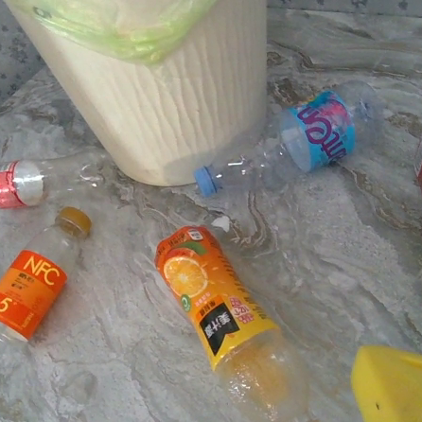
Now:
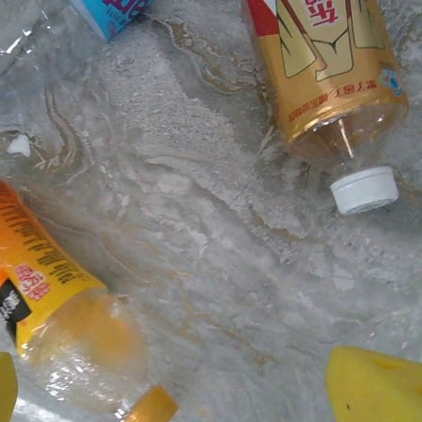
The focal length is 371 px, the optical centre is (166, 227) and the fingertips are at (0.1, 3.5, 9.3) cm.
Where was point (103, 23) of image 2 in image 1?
[314, 160]
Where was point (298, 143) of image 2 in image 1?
out of view
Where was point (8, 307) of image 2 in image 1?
[219, 323]
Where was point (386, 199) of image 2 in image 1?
out of view
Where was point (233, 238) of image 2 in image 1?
[387, 334]
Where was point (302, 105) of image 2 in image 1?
out of view
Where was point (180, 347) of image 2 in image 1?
[327, 407]
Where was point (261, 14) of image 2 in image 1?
out of view
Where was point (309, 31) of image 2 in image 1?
out of view
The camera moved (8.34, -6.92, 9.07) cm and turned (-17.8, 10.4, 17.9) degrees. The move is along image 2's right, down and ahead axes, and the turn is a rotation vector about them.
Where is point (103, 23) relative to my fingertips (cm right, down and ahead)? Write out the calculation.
Same point in image 1: (314, 160)
Lens distortion: small
Corrected for the turn = (314, 160) rotated by (17.8, -10.4, -17.9) degrees = (207, 1)
Disparity in x = 207 − 103 = 104 px
Pixels from centre = 207 − 166 = 41 px
Depth = (focal length × move right − pixels from centre × move ahead) ÷ disparity = (371 × 8.34 − 41 × 9.07) ÷ 104 = (3094.14 − 371.87) ÷ 104 = 2722.27 ÷ 104 = 26.2 cm
Right of the camera ≈ -4.5 cm
Down from the camera ≈ -14.6 cm
Offset = (right, down, depth) − fingertips = (-4.5, -14.6, 26.2) − (0.1, 3.5, 9.3) = (-4.6, -18.1, 16.9) cm
Between the fingers? no
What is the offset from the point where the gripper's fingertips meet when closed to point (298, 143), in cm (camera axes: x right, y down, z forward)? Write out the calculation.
Same point in image 1: out of view, so can't triangulate
Depth by eye ≈ 20.3 cm
Right of the camera = (x − centre x) × depth ÷ focal length = (298 − 166) × 20.3 ÷ 371 = 7.2 cm
Down from the camera = (y − centre y) × depth ÷ focal length = (143 − 227) × 20.3 ÷ 371 = -4.6 cm
Offset = (right, down, depth) − fingertips = (7.2, -4.6, 20.3) − (0.1, 3.5, 9.3) = (7.1, -8.1, 11.0) cm
Between the fingers? no
